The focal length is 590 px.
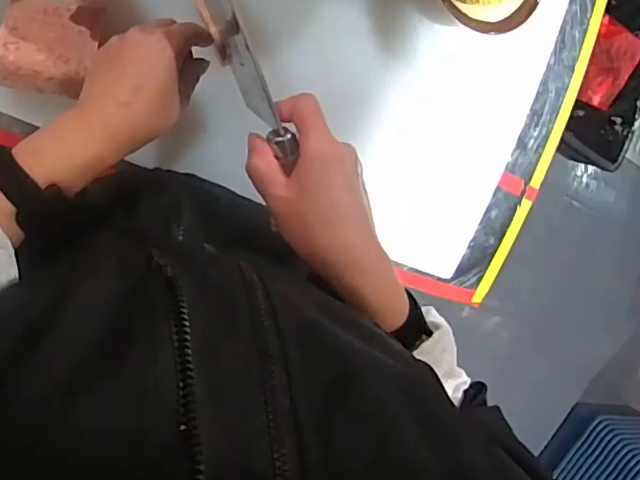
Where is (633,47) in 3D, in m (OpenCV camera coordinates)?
(0.614, -0.309, 0.957)

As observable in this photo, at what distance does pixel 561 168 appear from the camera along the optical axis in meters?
1.83

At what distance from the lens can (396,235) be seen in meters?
0.62

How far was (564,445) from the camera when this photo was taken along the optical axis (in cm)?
215.3

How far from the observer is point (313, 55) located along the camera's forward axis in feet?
1.71

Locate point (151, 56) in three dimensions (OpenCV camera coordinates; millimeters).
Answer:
(-111, -122, 369)

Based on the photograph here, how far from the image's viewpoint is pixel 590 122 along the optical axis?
1.02 meters

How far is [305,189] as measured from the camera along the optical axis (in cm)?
37.4

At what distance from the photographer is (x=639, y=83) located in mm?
938

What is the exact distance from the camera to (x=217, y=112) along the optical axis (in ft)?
1.61

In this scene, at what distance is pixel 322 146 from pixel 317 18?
18.9cm

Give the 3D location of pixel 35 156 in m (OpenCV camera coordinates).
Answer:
(-0.179, -0.050, 0.338)

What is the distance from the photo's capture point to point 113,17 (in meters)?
0.44
